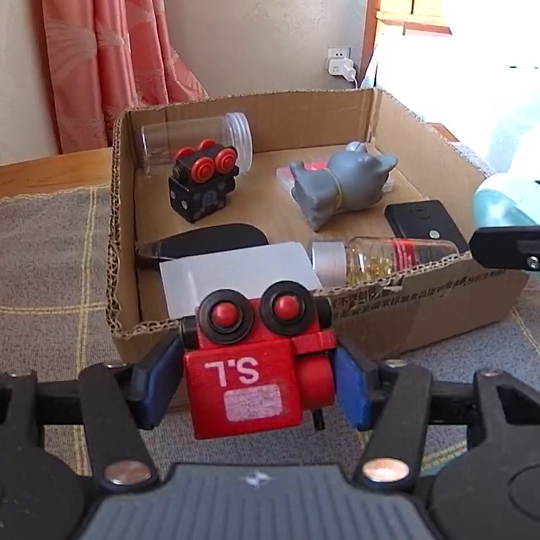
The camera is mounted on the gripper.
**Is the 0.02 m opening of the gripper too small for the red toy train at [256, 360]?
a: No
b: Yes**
b

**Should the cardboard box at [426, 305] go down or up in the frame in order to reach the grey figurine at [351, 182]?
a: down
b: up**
b

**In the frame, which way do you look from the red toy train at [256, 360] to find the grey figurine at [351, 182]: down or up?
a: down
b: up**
b

